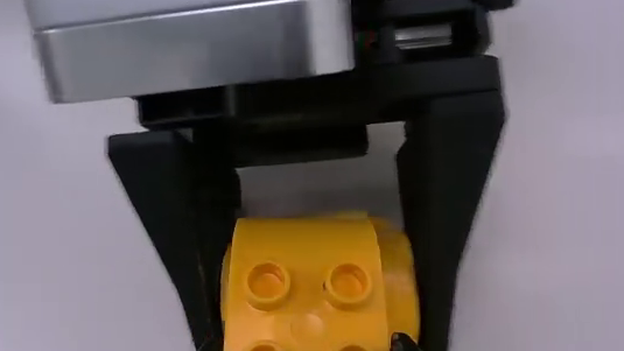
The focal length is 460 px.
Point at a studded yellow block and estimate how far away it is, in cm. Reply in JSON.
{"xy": [318, 292], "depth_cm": 9.4}
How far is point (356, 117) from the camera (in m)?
0.12
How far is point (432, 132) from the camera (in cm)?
10.9
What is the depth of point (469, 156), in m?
0.11
